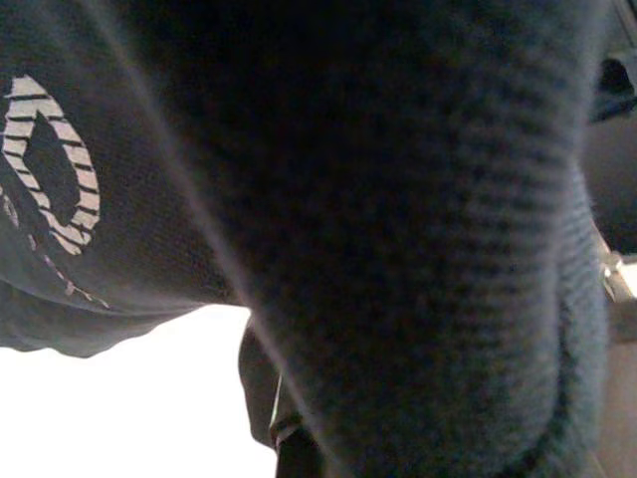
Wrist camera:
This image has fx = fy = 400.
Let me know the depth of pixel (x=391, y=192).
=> About 6.1cm
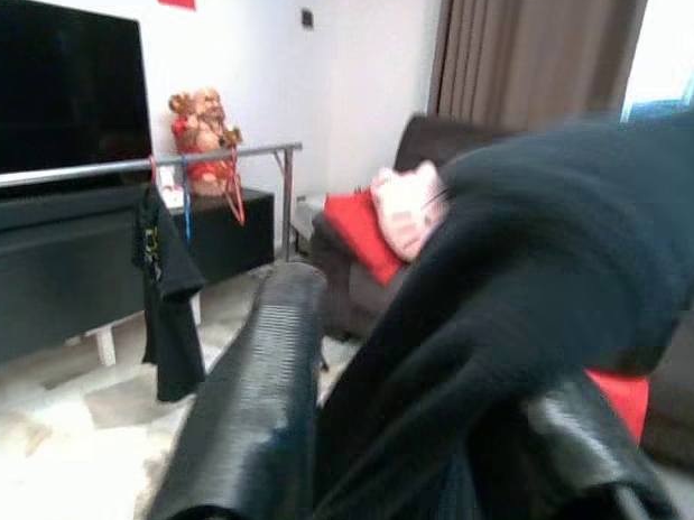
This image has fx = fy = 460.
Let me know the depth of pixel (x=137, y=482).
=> About 109.9cm
